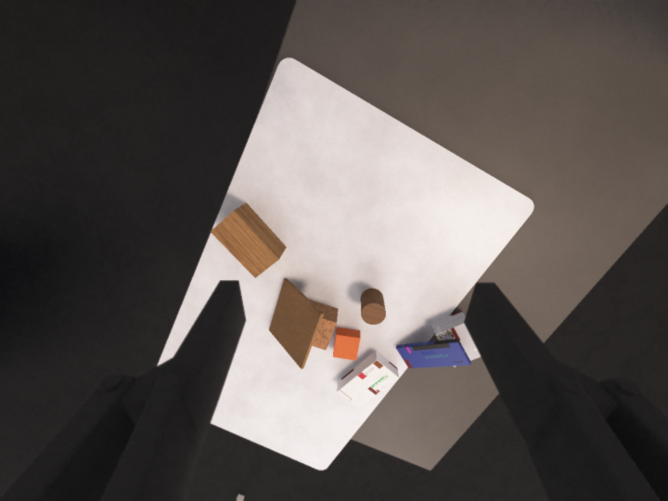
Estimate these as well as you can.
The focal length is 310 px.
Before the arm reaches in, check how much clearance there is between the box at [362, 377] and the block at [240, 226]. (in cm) 21.3
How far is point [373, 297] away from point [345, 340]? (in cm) 8.6
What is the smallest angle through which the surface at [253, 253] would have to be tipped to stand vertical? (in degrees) 90
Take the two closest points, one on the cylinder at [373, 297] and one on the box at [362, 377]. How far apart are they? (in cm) 7.5
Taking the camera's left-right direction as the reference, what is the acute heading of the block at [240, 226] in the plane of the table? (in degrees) 51
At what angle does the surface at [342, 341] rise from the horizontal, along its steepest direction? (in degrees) 0
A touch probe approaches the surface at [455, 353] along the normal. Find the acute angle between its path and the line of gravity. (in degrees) 24
